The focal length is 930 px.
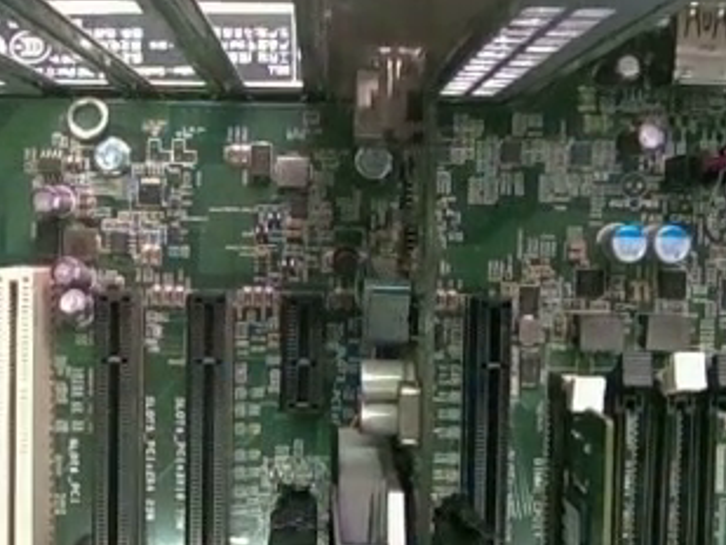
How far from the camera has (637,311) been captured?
212mm

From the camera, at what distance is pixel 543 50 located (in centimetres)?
14.2

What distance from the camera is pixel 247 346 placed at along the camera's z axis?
0.21 m

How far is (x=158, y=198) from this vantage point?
20.5cm

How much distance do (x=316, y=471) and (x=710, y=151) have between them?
115 millimetres

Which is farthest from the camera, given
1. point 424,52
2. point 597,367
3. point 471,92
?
point 597,367

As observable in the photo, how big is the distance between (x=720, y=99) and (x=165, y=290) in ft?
0.43

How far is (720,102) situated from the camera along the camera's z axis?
210 millimetres

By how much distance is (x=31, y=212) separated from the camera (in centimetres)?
20.4

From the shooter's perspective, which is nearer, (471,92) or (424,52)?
(424,52)

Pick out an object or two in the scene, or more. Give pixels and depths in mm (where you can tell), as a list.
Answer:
- motherboard (710, 304): 213 mm
- gpu (381, 398)

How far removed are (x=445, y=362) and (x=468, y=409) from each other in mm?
12

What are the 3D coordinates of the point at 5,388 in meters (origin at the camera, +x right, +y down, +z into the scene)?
(-0.076, 0.025, 0.196)

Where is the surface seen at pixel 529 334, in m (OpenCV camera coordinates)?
(0.037, 0.014, 0.210)

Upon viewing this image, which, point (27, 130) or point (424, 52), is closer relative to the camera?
point (424, 52)

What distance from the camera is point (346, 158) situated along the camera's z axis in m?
0.21

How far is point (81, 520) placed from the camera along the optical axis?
0.679ft

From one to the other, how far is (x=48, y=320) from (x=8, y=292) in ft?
0.04
